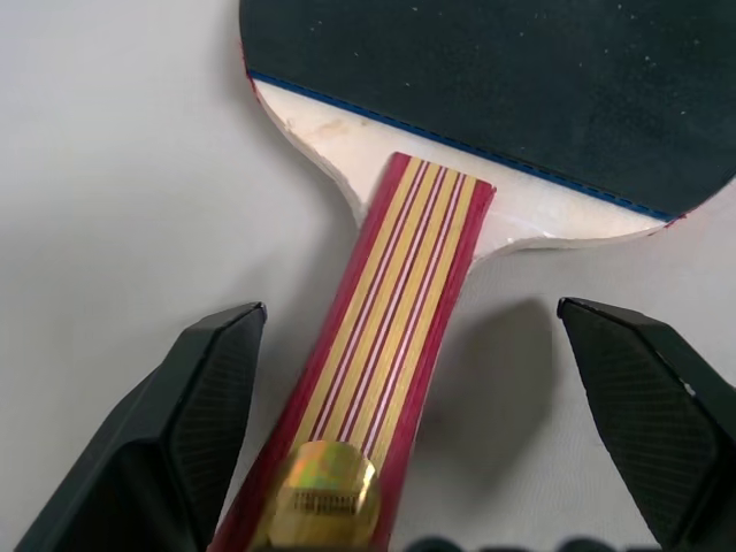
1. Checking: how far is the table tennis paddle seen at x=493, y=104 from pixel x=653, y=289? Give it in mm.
Around 66 mm, point to point.
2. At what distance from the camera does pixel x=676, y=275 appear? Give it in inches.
Close to 4.8 in.
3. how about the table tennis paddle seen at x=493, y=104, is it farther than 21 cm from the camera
no
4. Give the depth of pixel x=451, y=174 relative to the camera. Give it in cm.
Its depth is about 10.4 cm.
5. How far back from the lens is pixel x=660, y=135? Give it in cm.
Estimated at 11.9 cm.
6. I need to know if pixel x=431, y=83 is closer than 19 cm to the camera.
yes
